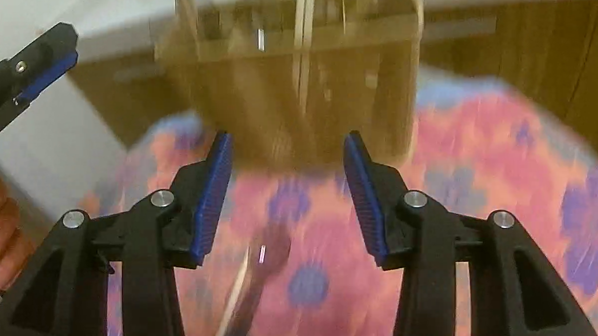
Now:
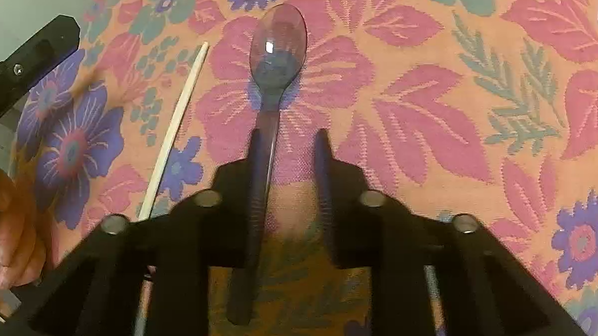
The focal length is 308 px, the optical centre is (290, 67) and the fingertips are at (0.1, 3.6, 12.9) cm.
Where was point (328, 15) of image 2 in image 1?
[344, 230]
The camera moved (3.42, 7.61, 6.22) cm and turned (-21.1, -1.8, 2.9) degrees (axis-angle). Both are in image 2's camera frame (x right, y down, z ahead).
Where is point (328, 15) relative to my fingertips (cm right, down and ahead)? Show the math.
Match in image 1: (344, 230)
Lens distortion: too large to triangulate
Depth by eye ≈ 18.1 cm
Right of the camera = (x - centre x) * depth / focal length = (328 - 290) * 18.1 / 308 = 2.2 cm
Down from the camera = (y - centre y) * depth / focal length = (15 - 67) * 18.1 / 308 = -3.1 cm
Offset = (right, down, depth) - fingertips = (2.2, -3.1, 18.1) - (0.1, 3.6, 12.9) = (2.1, -6.7, 5.2) cm
Is that point where the fingertips would close? no
